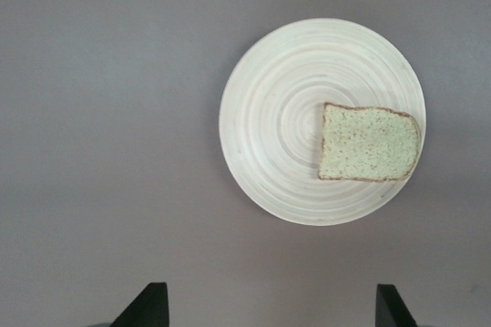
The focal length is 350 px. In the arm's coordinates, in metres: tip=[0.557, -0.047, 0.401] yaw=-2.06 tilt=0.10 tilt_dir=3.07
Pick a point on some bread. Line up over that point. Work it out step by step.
Bread: at (371, 144)
Spot straight below the gripper: (277, 167)
Error right in the picture ≈ 0.139 m
Error up in the picture ≈ 0.034 m
Picture right, in the arm's axes = (cos(yaw), sin(yaw)) = (cos(-2.06), sin(-2.06)) = (-0.470, -0.883)
Picture up, in the arm's axes = (-sin(yaw), cos(yaw)) = (0.883, -0.470)
Move = error right × picture right + error up × picture up = 0.139 × (-0.470, -0.883) + 0.034 × (0.883, -0.470) = (-0.035, -0.139) m
Goal = tip + move = (0.557, -0.047) + (-0.035, -0.139) = (0.522, -0.186) m
Distance to move = √((-0.035)² + (-0.139)²) = 0.143 m
Lined up before the move (within 0.02 m)? 0.143 ≥ 0.02, so no
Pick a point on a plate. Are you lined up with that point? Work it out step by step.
Plate: at (312, 62)
Spot straight below the gripper: (277, 167)
Error right in the picture ≈ 0.056 m
Error up in the picture ≈ 0.154 m
Picture right, in the arm's axes = (cos(yaw), sin(yaw)) = (cos(-2.06), sin(-2.06)) = (-0.470, -0.883)
Picture up, in the arm's axes = (-sin(yaw), cos(yaw)) = (0.883, -0.470)
Move = error right × picture right + error up × picture up = 0.056 × (-0.470, -0.883) + 0.154 × (0.883, -0.470) = (0.110, -0.122) m
Goal = tip + move = (0.557, -0.047) + (0.110, -0.122) = (0.667, -0.169) m
Distance to move = √(0.110² + (-0.122)²) = 0.164 m
Lined up (within 0.02 m)? 0.164 ≥ 0.02, so no
